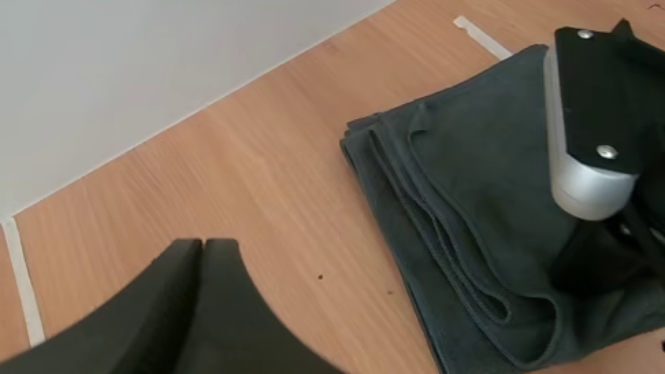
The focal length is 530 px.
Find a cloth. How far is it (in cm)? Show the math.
Pixel: (450, 167)
Edges: (445, 91), (563, 361)
Apparent size = √((563 − 445)² + (361 − 91)²) = 295 px
True size ≈ 20.3 cm
Depth = focal length × true size / apparent size = 530 × 20.3 / 295 = 36.5 cm
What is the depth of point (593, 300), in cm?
31.1
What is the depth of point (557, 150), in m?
0.229
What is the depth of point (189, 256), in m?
0.111
